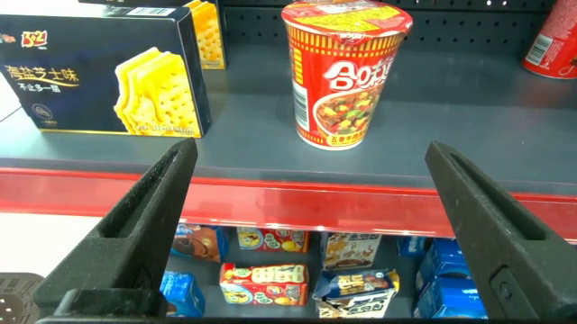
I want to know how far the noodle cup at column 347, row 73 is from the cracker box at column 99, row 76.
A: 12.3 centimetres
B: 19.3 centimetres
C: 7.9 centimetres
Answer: B
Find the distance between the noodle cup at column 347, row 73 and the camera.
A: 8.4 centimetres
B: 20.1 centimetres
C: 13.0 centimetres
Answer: B
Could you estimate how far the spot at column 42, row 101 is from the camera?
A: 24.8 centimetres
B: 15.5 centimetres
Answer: A
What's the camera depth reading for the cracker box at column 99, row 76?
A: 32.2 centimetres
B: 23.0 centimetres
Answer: B
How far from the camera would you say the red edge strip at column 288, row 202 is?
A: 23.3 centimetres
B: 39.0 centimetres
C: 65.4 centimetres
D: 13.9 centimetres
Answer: A
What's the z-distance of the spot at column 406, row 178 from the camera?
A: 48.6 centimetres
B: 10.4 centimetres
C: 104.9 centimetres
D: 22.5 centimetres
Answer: D
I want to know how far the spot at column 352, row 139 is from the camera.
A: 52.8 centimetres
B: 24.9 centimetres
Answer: B
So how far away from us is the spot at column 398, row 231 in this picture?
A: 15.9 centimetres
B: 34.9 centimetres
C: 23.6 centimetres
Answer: C
